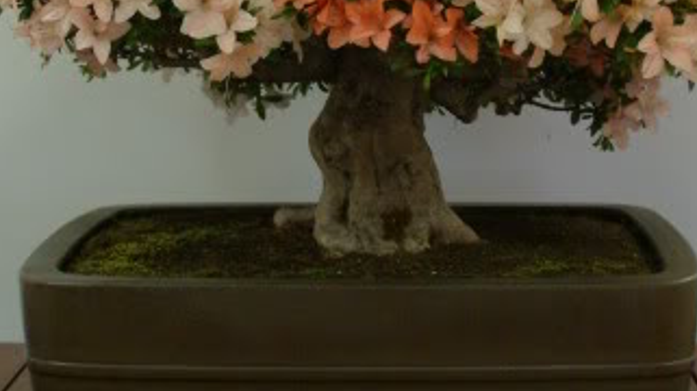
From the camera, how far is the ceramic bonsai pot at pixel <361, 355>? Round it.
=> 167 centimeters
